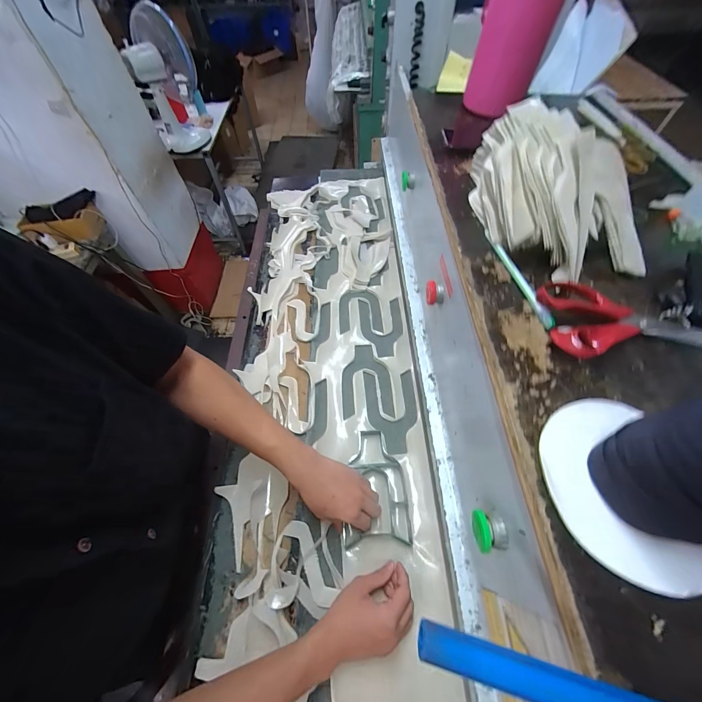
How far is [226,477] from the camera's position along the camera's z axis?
21.11 inches

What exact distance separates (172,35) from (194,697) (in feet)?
8.49

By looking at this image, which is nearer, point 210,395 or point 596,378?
point 596,378

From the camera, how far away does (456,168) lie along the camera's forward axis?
48.7 centimetres

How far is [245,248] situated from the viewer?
260.7 centimetres

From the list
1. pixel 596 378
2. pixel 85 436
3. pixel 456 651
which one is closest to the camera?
pixel 456 651

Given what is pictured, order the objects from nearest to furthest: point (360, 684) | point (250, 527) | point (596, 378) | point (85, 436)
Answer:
point (85, 436) → point (596, 378) → point (360, 684) → point (250, 527)

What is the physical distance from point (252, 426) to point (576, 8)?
1.20 metres

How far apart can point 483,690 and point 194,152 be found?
2639 mm

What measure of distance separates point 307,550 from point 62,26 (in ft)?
5.89

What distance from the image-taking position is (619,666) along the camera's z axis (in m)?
0.18

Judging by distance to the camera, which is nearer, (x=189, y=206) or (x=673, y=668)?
(x=673, y=668)

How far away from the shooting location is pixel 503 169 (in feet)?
1.16

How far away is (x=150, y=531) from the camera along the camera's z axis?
306mm

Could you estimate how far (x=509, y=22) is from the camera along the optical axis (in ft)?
1.68

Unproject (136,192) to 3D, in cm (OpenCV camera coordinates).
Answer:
(-107.8, -79.8, 149.0)

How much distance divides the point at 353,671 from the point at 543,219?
623mm

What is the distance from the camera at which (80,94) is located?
1196mm

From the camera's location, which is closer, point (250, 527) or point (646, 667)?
point (646, 667)

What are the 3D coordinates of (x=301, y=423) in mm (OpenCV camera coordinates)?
(-97, 141, 580)

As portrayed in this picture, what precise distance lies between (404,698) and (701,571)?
1.251 ft

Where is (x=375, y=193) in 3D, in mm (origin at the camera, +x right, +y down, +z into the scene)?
(81, -526, 994)

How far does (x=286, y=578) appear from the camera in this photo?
44.3cm
